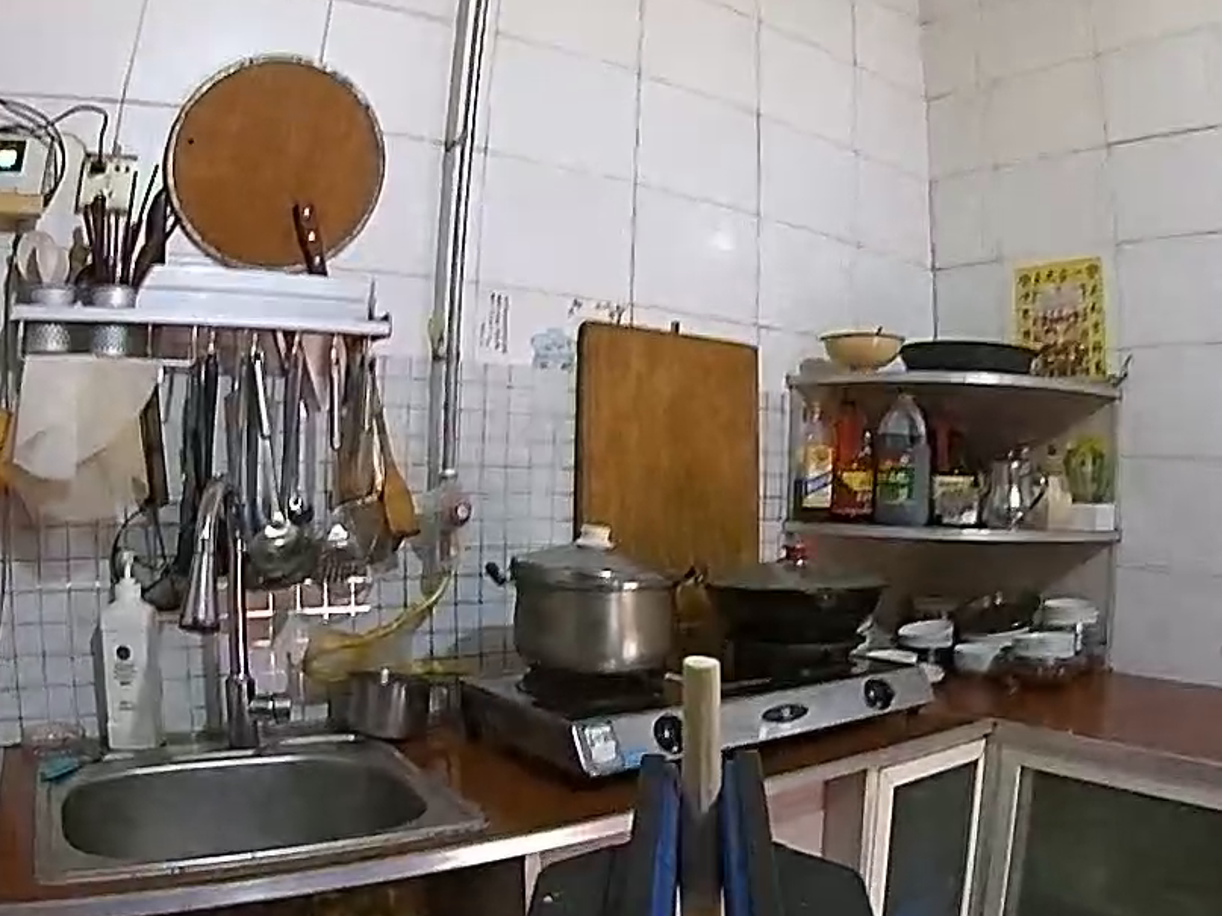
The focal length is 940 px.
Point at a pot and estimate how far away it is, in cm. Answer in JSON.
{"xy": [591, 610], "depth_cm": 128.1}
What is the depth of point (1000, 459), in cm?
195.9
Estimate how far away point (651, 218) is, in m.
1.77
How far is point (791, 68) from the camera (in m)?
1.99
